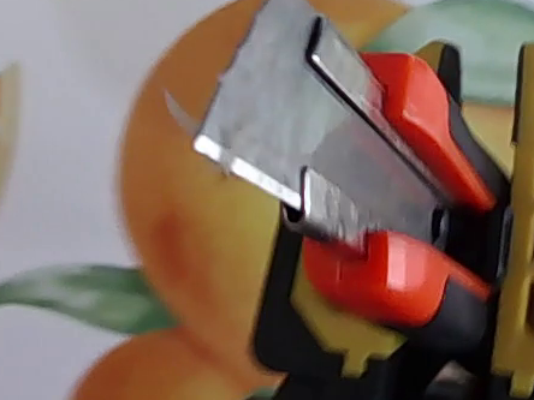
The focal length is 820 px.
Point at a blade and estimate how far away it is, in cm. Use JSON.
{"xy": [295, 123], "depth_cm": 7.5}
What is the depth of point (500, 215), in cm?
13.6
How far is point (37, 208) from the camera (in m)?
0.60
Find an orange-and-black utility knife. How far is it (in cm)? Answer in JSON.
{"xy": [365, 148], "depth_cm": 8.8}
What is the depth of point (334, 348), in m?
0.14
